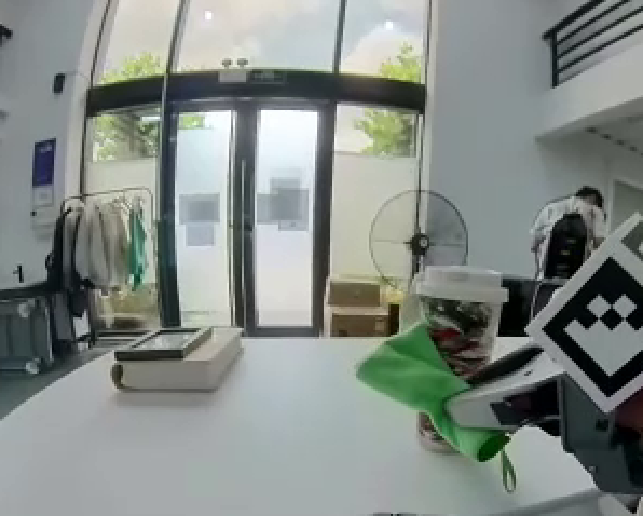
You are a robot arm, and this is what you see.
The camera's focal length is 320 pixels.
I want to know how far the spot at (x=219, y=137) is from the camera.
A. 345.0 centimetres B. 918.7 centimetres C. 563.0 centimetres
A

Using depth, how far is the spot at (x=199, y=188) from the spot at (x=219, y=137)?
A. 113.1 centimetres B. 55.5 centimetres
B

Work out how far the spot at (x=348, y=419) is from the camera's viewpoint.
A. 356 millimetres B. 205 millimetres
A

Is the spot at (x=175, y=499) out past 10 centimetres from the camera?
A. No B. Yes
B

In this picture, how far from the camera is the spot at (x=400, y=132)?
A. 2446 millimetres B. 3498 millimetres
B

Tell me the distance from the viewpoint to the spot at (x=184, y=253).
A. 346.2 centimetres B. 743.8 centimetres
A

